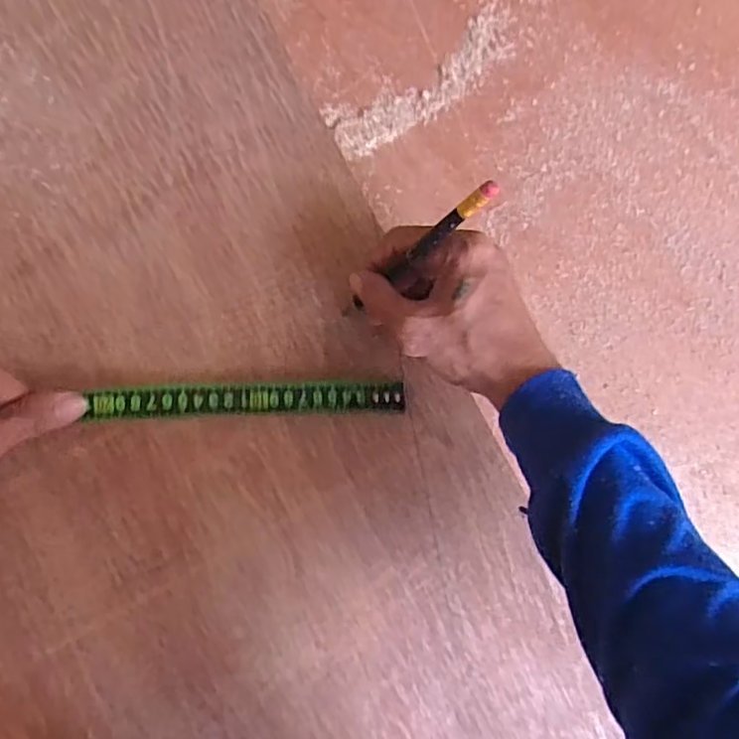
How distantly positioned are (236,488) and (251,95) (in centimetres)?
28.2

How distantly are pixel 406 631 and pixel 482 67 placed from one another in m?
0.439

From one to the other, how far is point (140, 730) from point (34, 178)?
1.260 ft

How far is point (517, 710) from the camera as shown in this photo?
1.471 ft

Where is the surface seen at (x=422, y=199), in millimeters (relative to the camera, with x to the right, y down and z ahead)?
(42, -134, 504)

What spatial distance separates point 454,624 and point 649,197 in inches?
14.64

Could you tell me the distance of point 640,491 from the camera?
0.330 meters

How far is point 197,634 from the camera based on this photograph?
1.417 feet

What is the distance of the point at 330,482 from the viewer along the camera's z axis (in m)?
0.450

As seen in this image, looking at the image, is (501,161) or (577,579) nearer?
(577,579)

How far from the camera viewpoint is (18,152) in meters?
0.447

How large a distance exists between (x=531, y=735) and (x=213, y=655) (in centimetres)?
22.9

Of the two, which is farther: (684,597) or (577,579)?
(577,579)

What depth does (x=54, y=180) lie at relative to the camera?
1.466 ft

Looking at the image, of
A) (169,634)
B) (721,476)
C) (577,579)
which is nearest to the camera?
(577,579)

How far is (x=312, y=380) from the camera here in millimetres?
449

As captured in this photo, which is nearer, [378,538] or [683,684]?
[683,684]

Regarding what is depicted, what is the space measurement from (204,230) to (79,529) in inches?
8.76

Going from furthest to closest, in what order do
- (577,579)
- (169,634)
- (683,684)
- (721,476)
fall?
(721,476)
(169,634)
(577,579)
(683,684)

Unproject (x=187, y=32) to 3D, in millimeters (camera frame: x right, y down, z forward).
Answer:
(-132, -244, 463)

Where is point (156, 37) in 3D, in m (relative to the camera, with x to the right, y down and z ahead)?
(-0.154, -0.239, 0.461)

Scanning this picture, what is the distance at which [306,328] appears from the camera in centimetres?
45.5

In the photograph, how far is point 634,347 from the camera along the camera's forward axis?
20.34 inches
